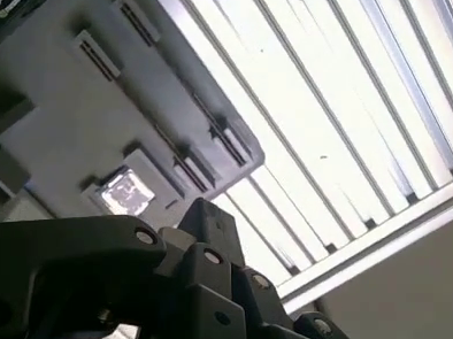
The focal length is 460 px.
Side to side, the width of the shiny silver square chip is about 4 cm.
